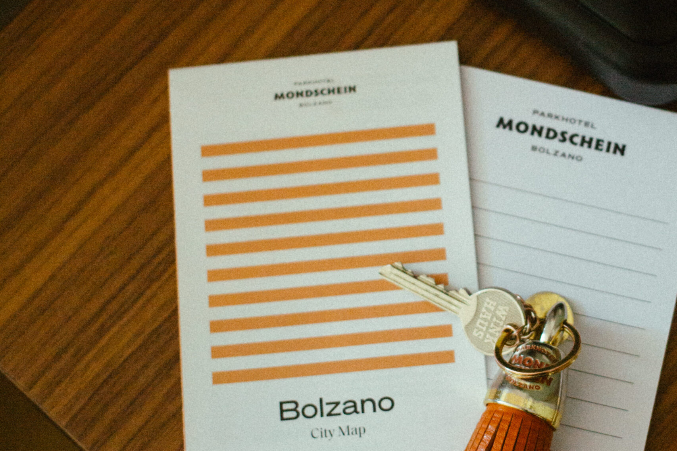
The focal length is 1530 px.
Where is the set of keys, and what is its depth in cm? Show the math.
Location: (501, 320)
Edge pixels: (379, 272), (577, 350)
Size in pixels = √((577 - 379)² + (350 - 272)²) = 213 px
Real size ≈ 7.6 cm
Distance from the camera = focal length × real size / size in pixels = 1530 × 7.6 / 213 = 54.6 cm
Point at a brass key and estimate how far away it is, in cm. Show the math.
Location: (465, 306)
Edge pixels: (379, 268), (520, 327)
Size in pixels = √((520 - 379)² + (327 - 268)²) = 153 px
Real size ≈ 5.5 cm
Distance from the camera = focal length × real size / size in pixels = 1530 × 5.5 / 153 = 55.0 cm
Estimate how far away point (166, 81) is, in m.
0.587
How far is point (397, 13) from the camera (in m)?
0.592
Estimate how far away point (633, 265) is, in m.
0.564
